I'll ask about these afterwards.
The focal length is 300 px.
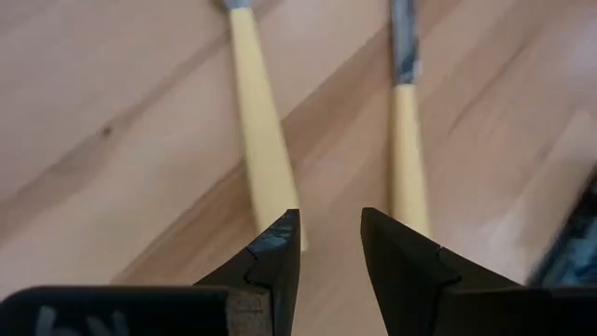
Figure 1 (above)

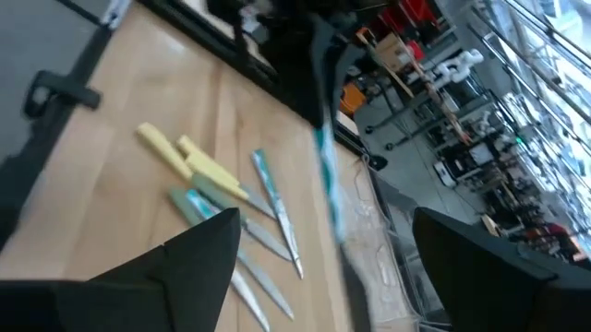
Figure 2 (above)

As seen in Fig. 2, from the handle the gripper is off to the right.
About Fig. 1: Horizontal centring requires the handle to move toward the left.
